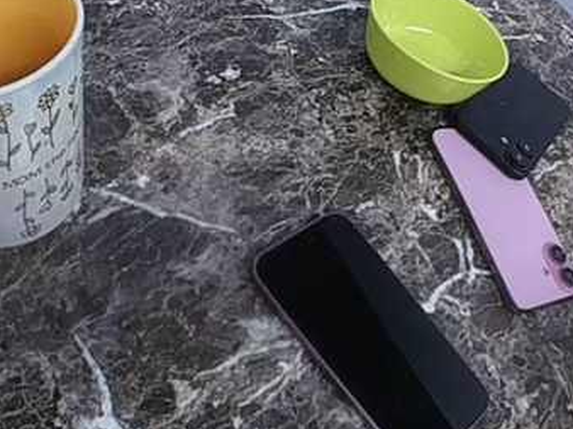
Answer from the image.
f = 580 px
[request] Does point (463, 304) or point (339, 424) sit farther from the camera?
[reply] point (463, 304)
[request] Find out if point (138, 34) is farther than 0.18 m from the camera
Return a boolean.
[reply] True
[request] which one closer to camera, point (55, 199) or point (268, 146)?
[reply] point (55, 199)
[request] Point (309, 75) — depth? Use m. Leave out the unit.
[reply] 0.415
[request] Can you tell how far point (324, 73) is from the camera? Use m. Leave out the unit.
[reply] 0.419
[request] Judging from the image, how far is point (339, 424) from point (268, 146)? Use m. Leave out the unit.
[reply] 0.176
